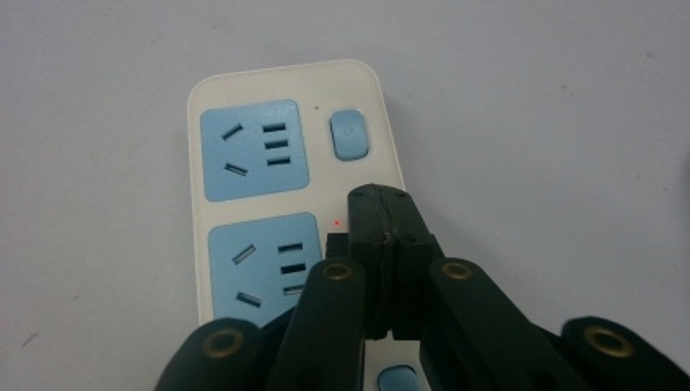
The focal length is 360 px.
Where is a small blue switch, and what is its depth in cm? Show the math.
Location: (349, 127)
Opposite edges: (334, 138), (364, 132)
Span in pixels = sqrt((364 - 334)^2 + (138 - 132)^2) = 31 px
True span: about 1.1 cm
Depth = focal length * true span / span in pixels = 360 * 1.1 / 31 = 12.8 cm
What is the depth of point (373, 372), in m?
0.102
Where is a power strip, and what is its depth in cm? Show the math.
Location: (290, 136)
Opposite edges: (193, 199), (402, 186)
Span in pixels = sqrt((402 - 193)^2 + (199 - 186)^2) = 209 px
True span: about 6.9 cm
Depth = focal length * true span / span in pixels = 360 * 6.9 / 209 = 11.9 cm
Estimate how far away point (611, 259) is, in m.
0.146
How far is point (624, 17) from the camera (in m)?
0.184
